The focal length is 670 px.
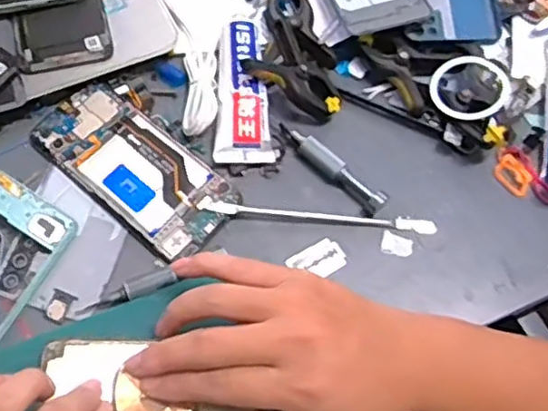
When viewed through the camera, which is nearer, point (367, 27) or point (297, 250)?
point (297, 250)

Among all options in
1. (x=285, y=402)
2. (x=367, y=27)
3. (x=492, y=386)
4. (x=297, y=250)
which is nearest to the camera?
(x=285, y=402)

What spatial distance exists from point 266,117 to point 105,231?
145 mm

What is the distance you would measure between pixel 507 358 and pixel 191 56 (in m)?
0.31

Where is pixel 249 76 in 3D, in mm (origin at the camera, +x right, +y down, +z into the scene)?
(-18, -97, 499)

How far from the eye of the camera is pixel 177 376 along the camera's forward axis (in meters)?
0.39

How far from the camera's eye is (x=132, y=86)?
512 mm

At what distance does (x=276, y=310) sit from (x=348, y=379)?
0.175 ft

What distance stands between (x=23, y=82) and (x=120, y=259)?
0.16 m

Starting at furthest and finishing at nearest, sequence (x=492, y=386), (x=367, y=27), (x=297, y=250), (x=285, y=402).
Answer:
1. (x=367, y=27)
2. (x=297, y=250)
3. (x=492, y=386)
4. (x=285, y=402)

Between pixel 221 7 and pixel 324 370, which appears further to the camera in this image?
pixel 221 7

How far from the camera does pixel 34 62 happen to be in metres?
0.49

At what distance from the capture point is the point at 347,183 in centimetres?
49.6

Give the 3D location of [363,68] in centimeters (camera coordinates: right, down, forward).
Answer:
(7.0, -10.9, 53.8)

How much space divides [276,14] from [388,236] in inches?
7.64

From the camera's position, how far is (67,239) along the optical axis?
455 millimetres

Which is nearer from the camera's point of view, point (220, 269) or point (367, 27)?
point (220, 269)

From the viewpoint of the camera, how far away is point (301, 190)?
500 millimetres

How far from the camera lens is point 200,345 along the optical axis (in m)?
0.37

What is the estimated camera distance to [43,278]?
1.457 feet

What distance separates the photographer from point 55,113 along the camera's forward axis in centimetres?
48.8

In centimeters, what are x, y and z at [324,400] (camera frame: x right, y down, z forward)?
(2.5, 10.3, 36.9)

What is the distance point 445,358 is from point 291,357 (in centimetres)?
10.4
